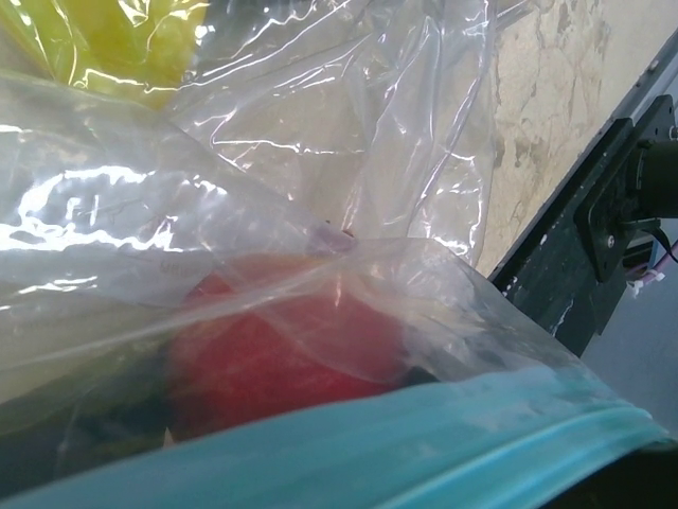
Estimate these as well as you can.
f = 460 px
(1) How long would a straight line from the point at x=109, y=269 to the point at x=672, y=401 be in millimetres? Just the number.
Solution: 638
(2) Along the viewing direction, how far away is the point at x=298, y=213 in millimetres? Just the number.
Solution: 182
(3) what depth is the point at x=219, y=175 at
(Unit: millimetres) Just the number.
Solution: 157
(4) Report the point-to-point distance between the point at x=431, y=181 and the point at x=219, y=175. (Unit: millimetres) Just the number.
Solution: 120
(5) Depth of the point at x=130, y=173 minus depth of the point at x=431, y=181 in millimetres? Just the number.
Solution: -102
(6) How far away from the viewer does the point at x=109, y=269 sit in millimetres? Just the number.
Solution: 135
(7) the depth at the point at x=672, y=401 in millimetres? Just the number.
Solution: 550
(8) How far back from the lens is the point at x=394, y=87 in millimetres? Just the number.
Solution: 213
